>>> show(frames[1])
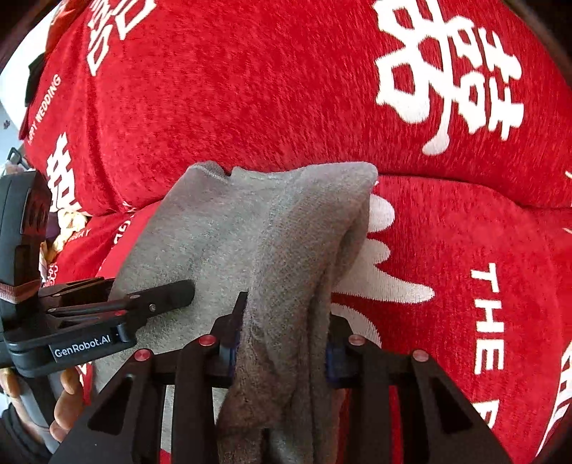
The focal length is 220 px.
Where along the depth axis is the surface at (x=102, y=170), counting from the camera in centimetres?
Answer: That's 32.3 centimeters.
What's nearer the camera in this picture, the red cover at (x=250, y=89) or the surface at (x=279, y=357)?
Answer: The surface at (x=279, y=357) is in front.
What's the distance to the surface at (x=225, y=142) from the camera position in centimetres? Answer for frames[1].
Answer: About 22.6 centimeters.
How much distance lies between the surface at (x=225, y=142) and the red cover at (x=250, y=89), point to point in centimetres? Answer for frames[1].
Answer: 7.1 centimeters
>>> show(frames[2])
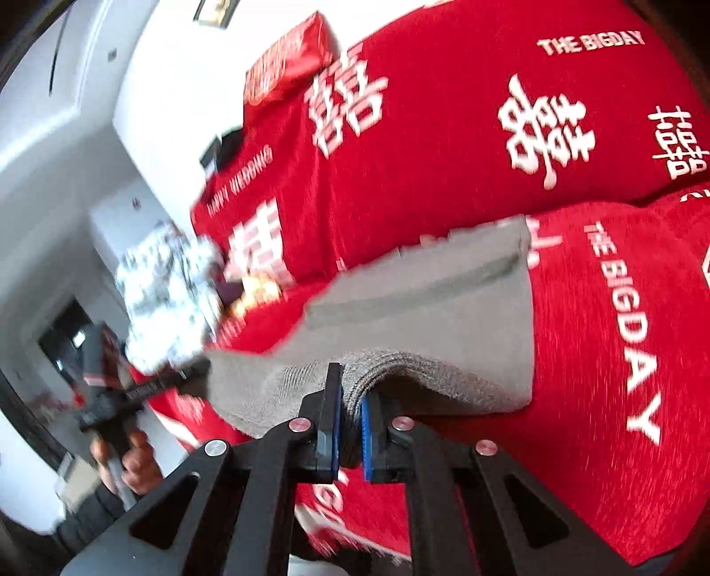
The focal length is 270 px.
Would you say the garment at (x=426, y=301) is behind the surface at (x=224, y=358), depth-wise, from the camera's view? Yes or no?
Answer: yes
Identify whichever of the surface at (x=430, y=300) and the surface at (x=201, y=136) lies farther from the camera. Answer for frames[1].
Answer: the surface at (x=201, y=136)
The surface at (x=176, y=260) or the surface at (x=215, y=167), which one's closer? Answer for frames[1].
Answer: The surface at (x=176, y=260), it seems.
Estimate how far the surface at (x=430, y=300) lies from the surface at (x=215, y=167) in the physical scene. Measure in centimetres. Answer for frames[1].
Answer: I get 26.1 centimeters.
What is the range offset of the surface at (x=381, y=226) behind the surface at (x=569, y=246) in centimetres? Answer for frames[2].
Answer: About 33.3 centimeters.
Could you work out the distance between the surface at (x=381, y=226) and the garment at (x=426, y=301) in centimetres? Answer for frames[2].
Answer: Roughly 30.9 centimeters.
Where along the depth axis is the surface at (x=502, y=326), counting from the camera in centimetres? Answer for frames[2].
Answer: Its depth is about 24.0 centimeters.
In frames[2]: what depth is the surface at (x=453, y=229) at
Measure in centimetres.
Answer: Approximately 53.3 centimeters.
